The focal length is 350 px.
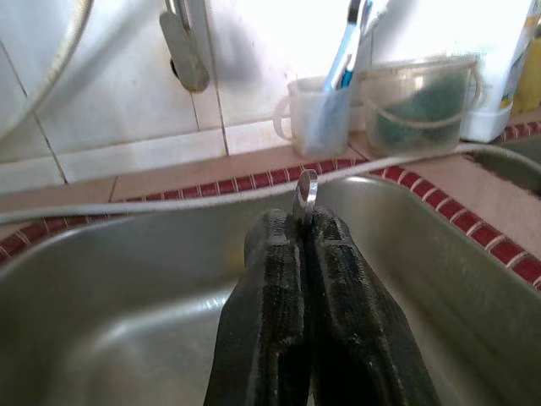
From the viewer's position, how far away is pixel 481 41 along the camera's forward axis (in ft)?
1.166

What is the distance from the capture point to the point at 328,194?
37.4 centimetres

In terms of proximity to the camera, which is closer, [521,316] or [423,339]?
[521,316]

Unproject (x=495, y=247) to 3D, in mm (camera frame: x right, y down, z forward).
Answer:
(170, 35, 257)

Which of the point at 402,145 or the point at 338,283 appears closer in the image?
the point at 338,283

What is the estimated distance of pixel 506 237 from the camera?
0.850ft

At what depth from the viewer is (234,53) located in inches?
14.63

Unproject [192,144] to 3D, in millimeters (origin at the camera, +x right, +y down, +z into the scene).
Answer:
(-98, -70, 408)

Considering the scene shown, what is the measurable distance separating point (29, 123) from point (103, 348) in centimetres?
25.2

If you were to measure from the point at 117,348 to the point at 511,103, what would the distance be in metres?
0.530

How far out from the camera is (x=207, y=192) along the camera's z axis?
35.8 centimetres

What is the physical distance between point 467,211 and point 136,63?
35.0 cm

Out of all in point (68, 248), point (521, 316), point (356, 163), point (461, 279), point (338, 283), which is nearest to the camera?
point (338, 283)

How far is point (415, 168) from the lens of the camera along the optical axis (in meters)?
0.361

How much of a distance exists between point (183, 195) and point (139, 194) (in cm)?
5.0

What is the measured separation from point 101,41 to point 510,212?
41.0 centimetres

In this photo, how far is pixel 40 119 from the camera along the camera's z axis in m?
0.351

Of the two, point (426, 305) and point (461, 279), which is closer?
point (461, 279)

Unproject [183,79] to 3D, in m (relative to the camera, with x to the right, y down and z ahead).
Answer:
(-0.081, -0.110, 0.304)

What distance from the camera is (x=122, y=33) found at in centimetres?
33.3

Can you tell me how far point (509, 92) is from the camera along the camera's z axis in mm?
375

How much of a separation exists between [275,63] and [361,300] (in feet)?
1.220

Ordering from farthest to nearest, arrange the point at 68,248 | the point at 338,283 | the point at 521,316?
the point at 68,248, the point at 521,316, the point at 338,283
